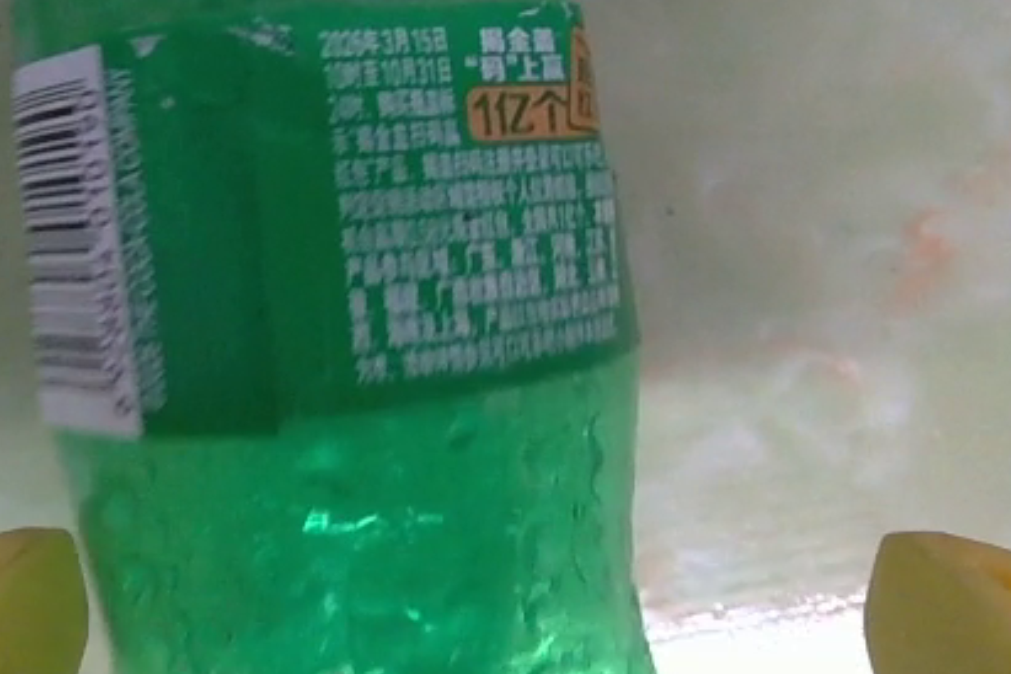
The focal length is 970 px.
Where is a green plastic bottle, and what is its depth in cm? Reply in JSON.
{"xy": [333, 318], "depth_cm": 7.3}
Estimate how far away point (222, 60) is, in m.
0.072
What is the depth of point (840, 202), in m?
0.141
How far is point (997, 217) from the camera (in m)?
0.144
